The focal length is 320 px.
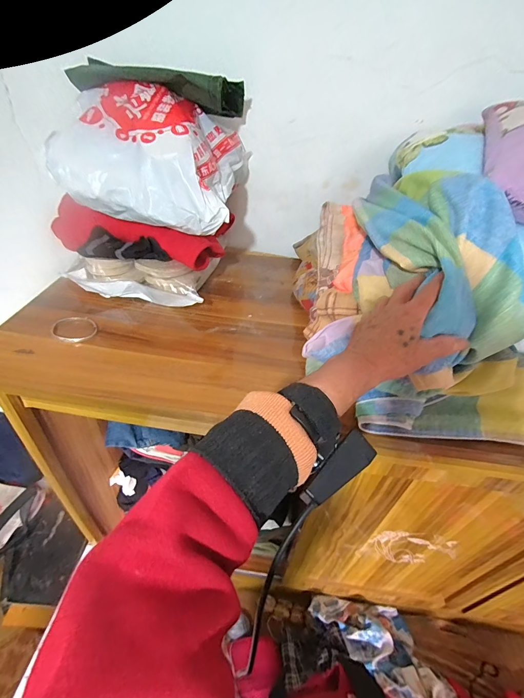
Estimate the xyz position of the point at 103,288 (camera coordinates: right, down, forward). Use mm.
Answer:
(-299, -115, 609)

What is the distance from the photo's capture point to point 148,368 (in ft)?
1.634

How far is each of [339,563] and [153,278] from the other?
102.3 cm

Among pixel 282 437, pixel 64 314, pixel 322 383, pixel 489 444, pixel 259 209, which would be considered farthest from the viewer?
pixel 259 209

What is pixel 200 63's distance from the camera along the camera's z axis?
63.9cm

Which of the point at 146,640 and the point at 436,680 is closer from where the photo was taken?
the point at 146,640

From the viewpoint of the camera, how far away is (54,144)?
51.6 cm

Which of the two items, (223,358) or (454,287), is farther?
(223,358)

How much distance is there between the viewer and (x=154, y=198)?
53.0cm

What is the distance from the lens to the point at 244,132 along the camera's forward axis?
700 mm

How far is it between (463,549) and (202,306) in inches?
34.32

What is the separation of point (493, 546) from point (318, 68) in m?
1.115

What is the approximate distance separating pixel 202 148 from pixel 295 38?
299 mm

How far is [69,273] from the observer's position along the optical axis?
1.988 feet

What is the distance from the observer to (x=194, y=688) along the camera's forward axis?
13.5 cm

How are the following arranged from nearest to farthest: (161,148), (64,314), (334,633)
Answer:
(161,148)
(64,314)
(334,633)

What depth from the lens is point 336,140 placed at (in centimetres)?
70.4

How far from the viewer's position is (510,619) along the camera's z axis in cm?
98.2

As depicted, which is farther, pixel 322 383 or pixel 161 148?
pixel 161 148

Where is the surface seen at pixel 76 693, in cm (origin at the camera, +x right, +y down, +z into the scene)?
(-7.0, 13.1, 12.2)

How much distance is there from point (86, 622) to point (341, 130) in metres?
0.846

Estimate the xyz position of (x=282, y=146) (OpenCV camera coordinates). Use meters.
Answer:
(0.046, -0.447, 0.713)

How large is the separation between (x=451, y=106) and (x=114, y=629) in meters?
0.885
